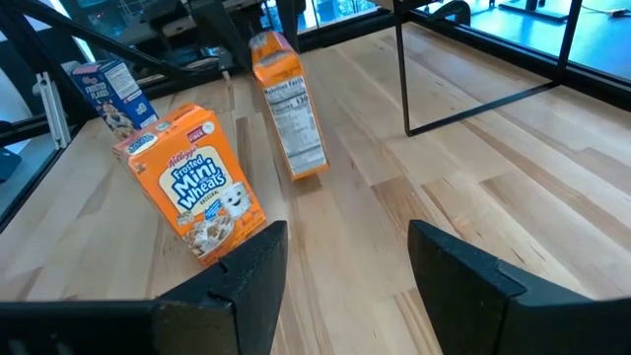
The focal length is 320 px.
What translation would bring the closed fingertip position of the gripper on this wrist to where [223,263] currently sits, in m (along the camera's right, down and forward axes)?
(-0.033, 0.001, -0.035)

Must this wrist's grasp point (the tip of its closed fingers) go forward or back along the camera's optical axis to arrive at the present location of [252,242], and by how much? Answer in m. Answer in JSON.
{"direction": "back", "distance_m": 0.022}

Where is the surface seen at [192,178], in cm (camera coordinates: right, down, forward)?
(-10.3, 0.1, 25.3)

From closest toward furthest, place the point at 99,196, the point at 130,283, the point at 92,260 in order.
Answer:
the point at 130,283
the point at 92,260
the point at 99,196

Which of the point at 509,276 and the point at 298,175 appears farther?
the point at 298,175

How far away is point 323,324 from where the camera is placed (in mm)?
227

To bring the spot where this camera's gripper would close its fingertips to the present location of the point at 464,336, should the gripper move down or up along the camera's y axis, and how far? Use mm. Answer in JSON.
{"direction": "down", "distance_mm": 17}

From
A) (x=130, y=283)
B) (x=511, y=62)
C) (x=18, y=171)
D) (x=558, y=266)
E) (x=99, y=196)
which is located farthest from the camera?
(x=18, y=171)

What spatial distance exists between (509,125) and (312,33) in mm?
504

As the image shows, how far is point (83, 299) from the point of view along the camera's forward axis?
29.4cm

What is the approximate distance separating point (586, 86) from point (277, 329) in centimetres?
42.1

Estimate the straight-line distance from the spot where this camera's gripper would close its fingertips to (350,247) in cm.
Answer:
17.1

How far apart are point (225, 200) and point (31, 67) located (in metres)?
0.599

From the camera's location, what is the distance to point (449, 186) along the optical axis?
0.303 m

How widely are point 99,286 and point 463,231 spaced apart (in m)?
0.336

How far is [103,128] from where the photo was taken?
613mm

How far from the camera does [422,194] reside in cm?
30.2

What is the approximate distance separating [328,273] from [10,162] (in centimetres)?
67.1

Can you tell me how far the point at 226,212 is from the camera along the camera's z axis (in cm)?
28.4

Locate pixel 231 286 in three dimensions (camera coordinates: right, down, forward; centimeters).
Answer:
(-1.8, 2.1, 6.3)

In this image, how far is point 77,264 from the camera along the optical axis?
33.2cm

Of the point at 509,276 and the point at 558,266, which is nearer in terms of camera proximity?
the point at 509,276

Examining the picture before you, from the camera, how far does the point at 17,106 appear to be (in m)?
2.917

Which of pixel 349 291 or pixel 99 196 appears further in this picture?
pixel 99 196

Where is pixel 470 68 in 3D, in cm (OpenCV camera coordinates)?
(22.2, -16.4, 47.6)

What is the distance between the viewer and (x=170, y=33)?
0.292m

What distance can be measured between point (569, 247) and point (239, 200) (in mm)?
264
